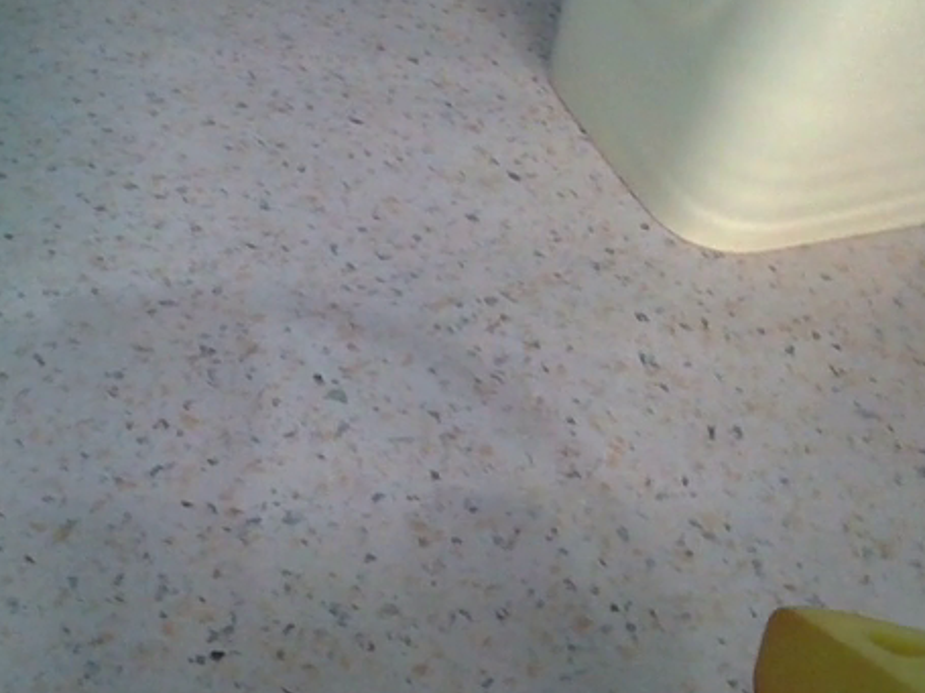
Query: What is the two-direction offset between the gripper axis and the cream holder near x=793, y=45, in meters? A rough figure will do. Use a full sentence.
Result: In gripper coordinates, pointing the fingers straight at the cream holder near x=793, y=45 calls for a shift of 0.11 meters right and 0.06 meters up.
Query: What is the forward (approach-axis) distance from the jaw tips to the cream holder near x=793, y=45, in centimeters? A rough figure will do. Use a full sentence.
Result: The axial distance from the jaws to the cream holder near x=793, y=45 is 14 centimeters.
